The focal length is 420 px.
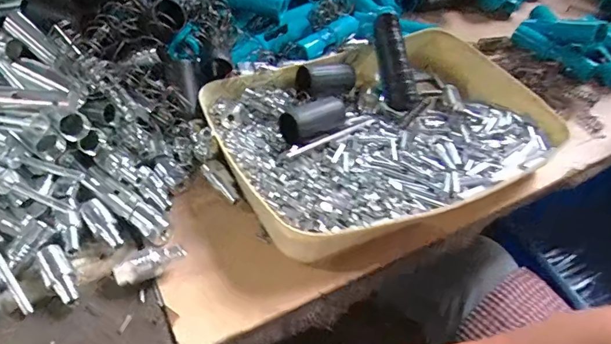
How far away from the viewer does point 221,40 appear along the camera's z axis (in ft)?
1.424

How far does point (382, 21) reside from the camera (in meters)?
0.452

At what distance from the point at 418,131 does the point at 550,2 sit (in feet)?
1.651

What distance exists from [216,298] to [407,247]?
163 mm

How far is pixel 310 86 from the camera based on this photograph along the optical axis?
1.498 feet

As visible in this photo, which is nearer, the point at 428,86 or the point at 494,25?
the point at 428,86

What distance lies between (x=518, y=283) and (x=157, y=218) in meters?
0.415

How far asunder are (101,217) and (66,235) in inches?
1.17

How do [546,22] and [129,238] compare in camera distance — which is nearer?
[129,238]

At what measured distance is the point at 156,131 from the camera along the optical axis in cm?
40.1

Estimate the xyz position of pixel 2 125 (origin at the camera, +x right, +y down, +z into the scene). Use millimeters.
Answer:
(-254, -39, 341)

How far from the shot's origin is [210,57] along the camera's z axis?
1.393ft

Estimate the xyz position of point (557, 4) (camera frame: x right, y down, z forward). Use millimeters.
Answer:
(442, -294, 742)

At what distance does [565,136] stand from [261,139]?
1.031 feet

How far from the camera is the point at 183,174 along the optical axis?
387 mm

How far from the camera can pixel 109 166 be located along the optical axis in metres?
0.371

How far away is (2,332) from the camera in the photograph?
0.956ft

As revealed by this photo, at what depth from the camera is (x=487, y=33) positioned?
717 millimetres

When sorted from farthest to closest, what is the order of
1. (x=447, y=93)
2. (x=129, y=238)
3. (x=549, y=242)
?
(x=549, y=242) → (x=447, y=93) → (x=129, y=238)

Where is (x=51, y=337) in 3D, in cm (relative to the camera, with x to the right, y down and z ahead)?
(-18.1, 11.8, 29.3)

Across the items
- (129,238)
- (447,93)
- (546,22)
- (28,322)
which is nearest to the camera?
(28,322)

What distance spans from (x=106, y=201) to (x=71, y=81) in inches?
4.73
